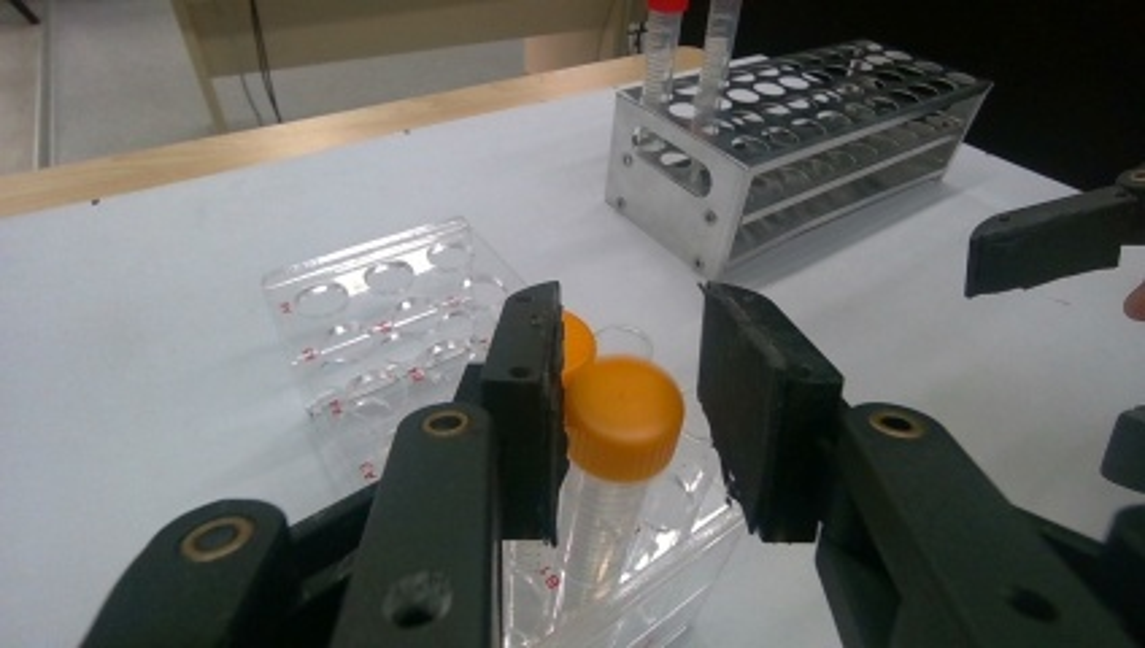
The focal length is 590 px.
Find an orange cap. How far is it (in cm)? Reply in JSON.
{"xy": [622, 398], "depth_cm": 9.1}
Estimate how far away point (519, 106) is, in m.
0.486
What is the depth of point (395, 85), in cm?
222.5
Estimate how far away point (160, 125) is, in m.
1.881
